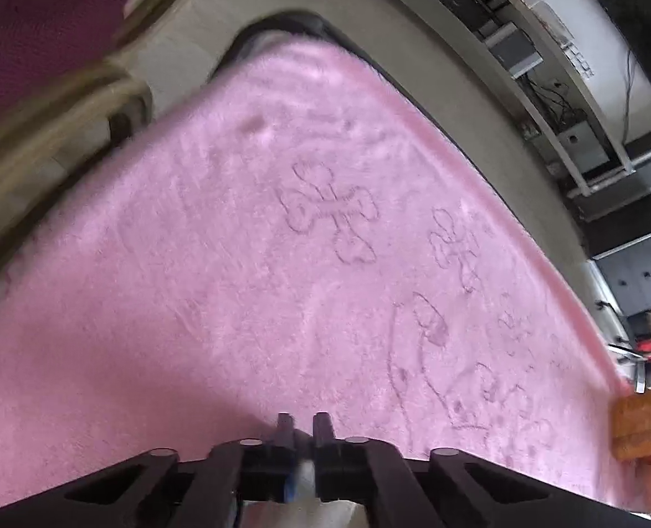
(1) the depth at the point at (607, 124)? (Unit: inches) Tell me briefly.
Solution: From the viewpoint of this photo, the point at (607, 124) is 65.0 in away.
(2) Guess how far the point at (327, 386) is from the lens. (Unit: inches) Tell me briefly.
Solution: From where the picture was taken, the point at (327, 386) is about 7.3 in away.
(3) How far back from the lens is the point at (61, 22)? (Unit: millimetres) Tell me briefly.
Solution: The distance from the camera to the point at (61, 22) is 137 mm.
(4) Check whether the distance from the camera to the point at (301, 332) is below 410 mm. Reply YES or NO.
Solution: YES
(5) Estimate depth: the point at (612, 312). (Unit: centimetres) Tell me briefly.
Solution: The z-distance from the camera to the point at (612, 312) is 183.9 cm.
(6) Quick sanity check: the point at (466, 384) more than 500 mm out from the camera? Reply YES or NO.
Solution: NO
